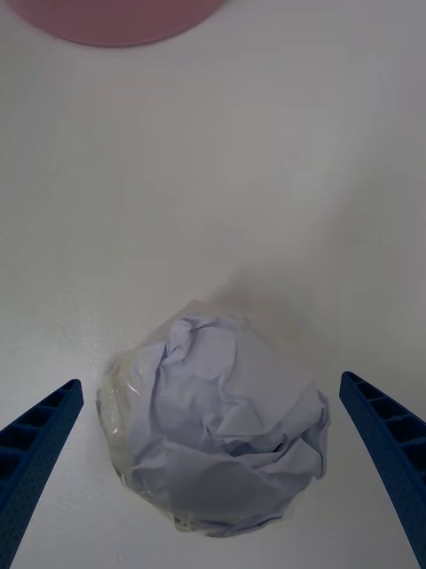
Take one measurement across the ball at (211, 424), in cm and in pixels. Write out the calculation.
True size ≈ 5.5 cm
Edges: (146, 500), (277, 350)
Size in the image = sqrt((277 - 146)^2 + (500 - 350)^2) = 199 px
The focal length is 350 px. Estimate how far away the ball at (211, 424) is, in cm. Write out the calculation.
Distance = focal length * true size / size in the image = 350 * 5.5 / 199 = 9.7 cm
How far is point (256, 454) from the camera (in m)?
0.089
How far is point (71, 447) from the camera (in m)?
0.156
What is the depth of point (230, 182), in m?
0.172
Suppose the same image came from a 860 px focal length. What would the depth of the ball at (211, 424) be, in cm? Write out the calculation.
Distance = focal length * true size / size in the image = 860 * 5.5 / 199 = 23.8 cm
